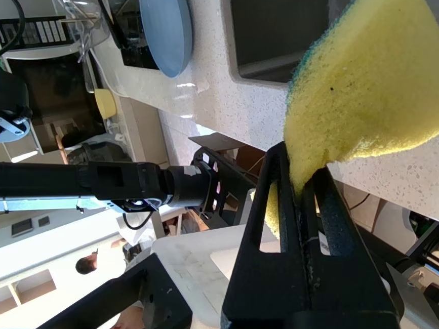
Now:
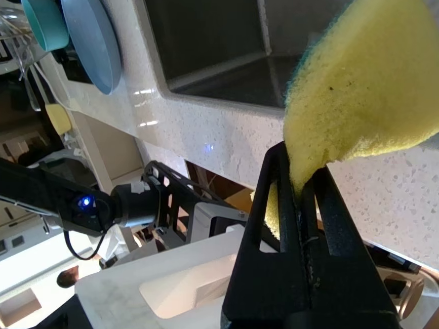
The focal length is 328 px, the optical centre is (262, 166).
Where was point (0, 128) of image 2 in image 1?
[52, 109]
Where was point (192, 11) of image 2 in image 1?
[268, 3]
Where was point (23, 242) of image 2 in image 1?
[48, 222]
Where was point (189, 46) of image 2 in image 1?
[262, 36]
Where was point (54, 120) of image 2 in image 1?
[101, 104]
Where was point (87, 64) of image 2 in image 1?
[155, 48]
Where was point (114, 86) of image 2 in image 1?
[181, 70]
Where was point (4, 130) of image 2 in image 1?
[55, 111]
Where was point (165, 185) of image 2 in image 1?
[215, 170]
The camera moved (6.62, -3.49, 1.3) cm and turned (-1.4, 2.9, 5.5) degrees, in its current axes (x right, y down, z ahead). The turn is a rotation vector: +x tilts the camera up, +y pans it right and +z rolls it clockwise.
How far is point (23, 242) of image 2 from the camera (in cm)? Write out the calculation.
In image 1: (48, 222)
Lens distortion: too large to triangulate
Depth ≈ 297.2 cm
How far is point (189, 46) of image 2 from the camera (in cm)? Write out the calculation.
In image 1: (262, 36)
Lens distortion: small
Corrected for the turn = (262, 36) rotated by (1.4, -2.9, -5.5) degrees = (232, 28)
Parallax in x = 232 - 189 = 43 px
Pixels from centre = 232 - 262 = -30 px
Depth = (focal length × move right - pixels from centre × move ahead) / parallax = (328 × 6.62 - (-30) × 1.3) / 43 = (2171.36 - (-39)) / 43 = 2210.36 / 43 = 51.4 cm
